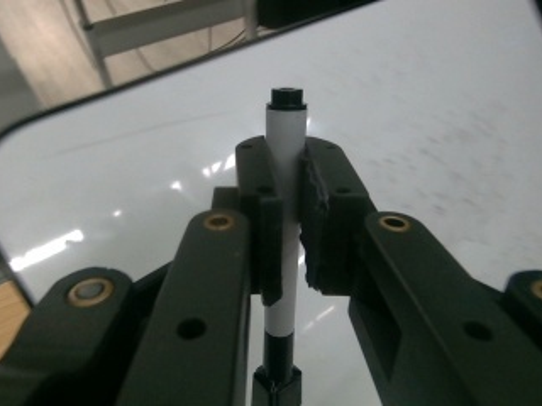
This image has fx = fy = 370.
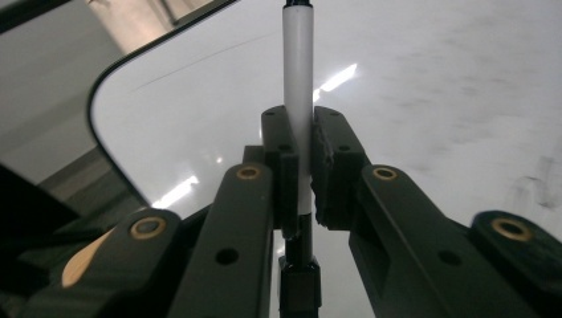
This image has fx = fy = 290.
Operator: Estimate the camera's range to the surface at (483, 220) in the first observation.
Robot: 24.3 centimeters
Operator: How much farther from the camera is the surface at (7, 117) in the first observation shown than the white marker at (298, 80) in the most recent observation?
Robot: 117.2 centimeters
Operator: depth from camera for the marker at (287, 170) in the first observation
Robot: 10.6 centimeters
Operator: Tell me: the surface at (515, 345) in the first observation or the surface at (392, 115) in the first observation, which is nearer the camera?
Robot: the surface at (515, 345) in the first observation
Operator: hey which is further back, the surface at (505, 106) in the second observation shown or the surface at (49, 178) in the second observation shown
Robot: the surface at (49, 178) in the second observation shown
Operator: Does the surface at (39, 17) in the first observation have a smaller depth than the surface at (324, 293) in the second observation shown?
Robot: nope
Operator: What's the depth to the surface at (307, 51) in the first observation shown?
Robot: 20.4 centimeters
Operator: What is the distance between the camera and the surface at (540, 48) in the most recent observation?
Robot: 21.7 centimeters
